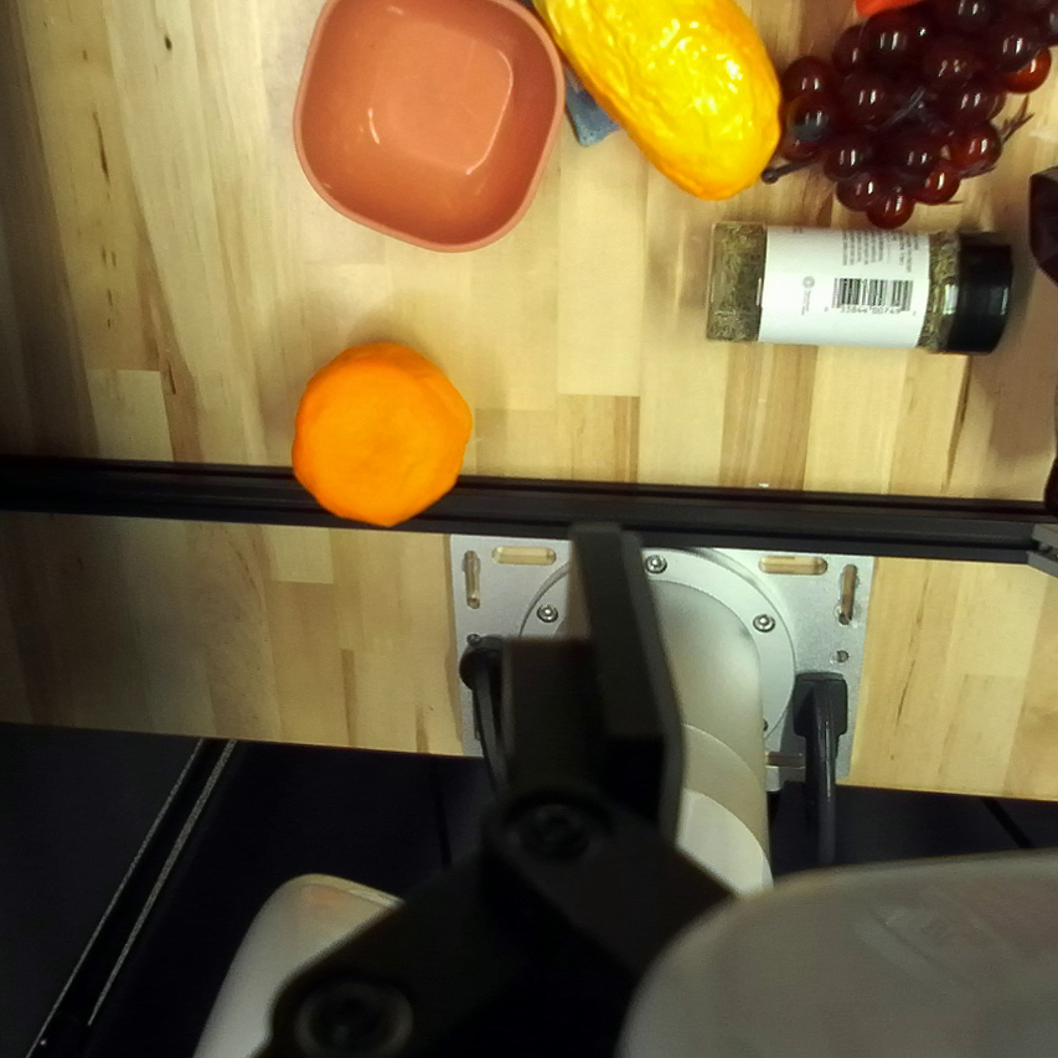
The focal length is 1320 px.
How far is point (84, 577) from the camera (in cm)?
64.8
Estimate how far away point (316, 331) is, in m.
0.563
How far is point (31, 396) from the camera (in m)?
0.603
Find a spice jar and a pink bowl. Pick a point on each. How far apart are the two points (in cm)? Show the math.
Spice jar: pixel (814, 287), depth ≈ 47.3 cm
Pink bowl: pixel (434, 67), depth ≈ 48.9 cm
Offset in the image plane ≈ 16.1 cm
Depth offset = 48.9 - 47.3 = 1.6 cm
Straight-line distance = sqrt(offset in the image plane^2 + depth offset^2) = sqrt(16.1^2 + 1.6^2) = 16.2 cm
